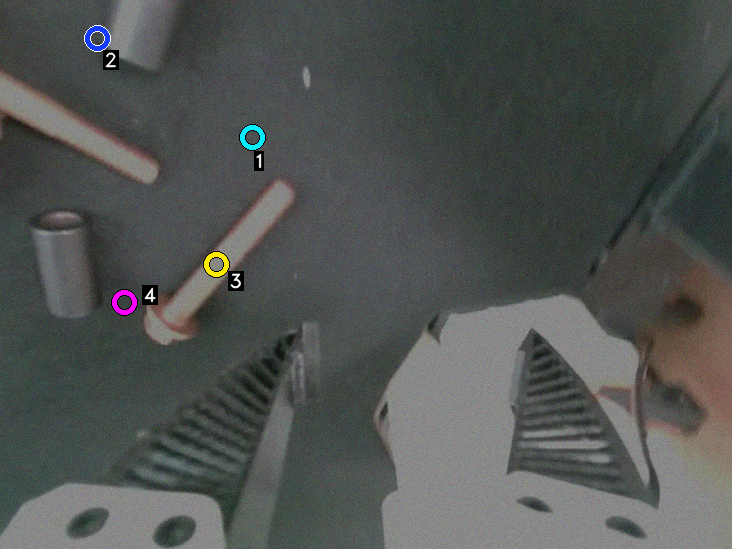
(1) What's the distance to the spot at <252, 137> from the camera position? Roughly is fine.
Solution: Approx. 0.17 m
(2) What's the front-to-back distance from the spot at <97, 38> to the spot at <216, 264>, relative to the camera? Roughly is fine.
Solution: Approx. 0.03 m
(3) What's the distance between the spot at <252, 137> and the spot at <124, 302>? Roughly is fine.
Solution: Approx. 0.08 m
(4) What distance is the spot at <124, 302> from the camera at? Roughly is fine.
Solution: Approx. 0.19 m
